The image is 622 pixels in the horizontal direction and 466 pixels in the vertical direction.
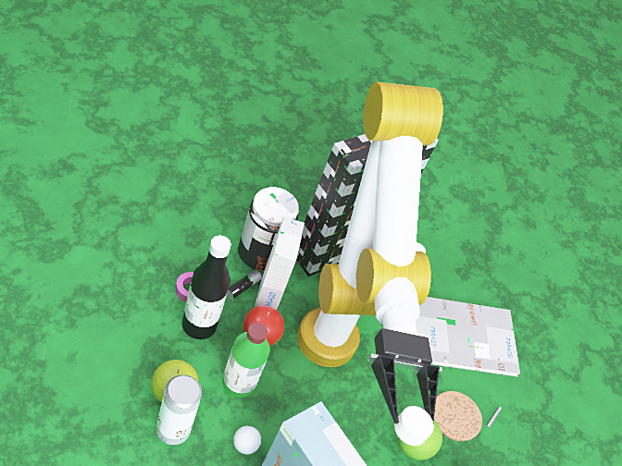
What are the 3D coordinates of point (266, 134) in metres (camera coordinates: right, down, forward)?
(-0.094, -0.206, 1.762)

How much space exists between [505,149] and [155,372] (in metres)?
0.999

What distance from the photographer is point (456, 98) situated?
199.1 centimetres

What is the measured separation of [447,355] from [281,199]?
0.408 m

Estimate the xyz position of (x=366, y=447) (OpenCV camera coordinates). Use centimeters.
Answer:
(9.1, 35.0, 137.4)

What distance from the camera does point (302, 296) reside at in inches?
60.22

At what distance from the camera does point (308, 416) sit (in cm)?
113.7

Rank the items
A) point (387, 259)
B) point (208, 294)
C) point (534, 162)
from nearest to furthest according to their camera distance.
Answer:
1. point (387, 259)
2. point (208, 294)
3. point (534, 162)

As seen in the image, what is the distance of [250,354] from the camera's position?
128.2 centimetres

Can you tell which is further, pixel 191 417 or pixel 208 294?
pixel 208 294

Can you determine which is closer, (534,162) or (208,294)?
(208,294)

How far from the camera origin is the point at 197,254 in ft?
5.020

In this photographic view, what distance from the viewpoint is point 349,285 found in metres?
1.316

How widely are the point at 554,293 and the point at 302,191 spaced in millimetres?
543

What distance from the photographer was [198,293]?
1326 mm

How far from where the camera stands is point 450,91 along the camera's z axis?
2.000 m

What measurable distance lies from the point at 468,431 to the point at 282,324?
365mm
